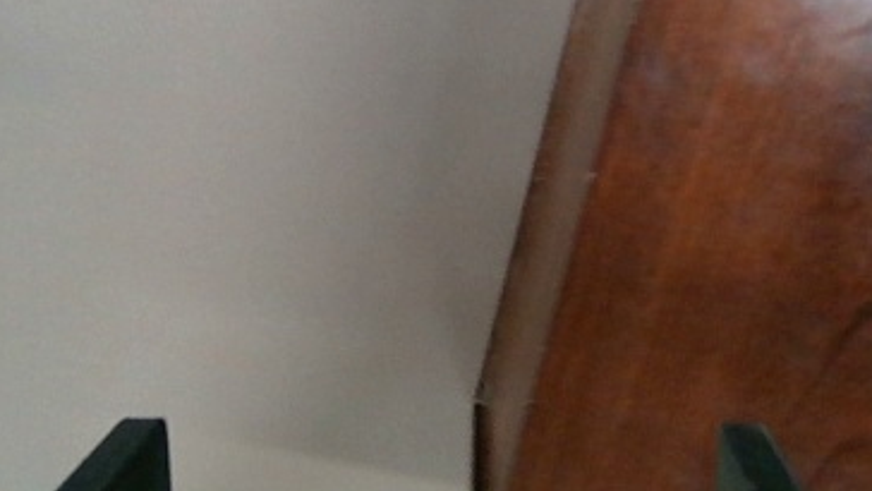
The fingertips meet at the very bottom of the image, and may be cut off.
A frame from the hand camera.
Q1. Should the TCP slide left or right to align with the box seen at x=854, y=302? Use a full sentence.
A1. In this image, the box seen at x=854, y=302 sits on the gripper's right.

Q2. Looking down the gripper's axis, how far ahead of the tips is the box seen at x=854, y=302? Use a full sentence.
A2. The forward offset of the box seen at x=854, y=302 from the gripper's fingertips along the approach axis is 23.4 centimetres.

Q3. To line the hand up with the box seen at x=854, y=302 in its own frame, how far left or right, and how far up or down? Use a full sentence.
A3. The alignment correction needed for the box seen at x=854, y=302 in the end effector's frame is 16.2 centimetres to the right and 3.7 centimetres down.

